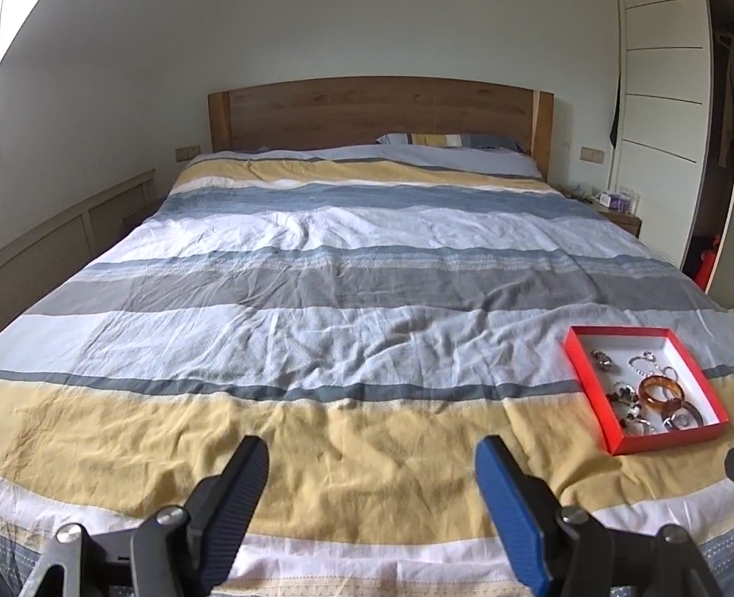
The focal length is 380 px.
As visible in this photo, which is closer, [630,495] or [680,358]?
[630,495]

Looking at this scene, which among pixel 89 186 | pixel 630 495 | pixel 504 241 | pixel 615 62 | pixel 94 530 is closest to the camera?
pixel 94 530

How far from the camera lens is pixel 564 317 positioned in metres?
0.555

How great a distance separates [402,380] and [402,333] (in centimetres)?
10.4

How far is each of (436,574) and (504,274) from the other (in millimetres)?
581

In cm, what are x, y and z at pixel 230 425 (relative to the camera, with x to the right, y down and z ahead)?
(-14.6, 13.2, 36.4)

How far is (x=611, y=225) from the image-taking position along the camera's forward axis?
41.23 inches

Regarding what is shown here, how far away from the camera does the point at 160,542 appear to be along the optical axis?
59 millimetres

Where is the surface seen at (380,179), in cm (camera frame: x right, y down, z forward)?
(5.1, -47.9, 146.4)

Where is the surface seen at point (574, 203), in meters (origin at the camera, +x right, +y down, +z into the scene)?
(0.794, -0.386, 1.261)

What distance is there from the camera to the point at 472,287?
66.0 cm

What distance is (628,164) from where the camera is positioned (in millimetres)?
1723

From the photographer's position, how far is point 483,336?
1.742 feet

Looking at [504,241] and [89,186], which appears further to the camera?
[89,186]

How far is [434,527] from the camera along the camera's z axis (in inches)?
10.88

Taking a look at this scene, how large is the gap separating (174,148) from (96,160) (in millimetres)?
564

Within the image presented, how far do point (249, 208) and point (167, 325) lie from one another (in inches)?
27.84

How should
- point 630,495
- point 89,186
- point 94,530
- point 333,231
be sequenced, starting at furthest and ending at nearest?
point 89,186 > point 333,231 > point 630,495 > point 94,530

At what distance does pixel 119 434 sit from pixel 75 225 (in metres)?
1.545

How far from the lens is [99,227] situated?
1.531 m

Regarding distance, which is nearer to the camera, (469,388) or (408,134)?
(469,388)

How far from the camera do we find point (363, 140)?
6.108ft

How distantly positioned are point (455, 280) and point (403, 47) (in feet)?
5.370
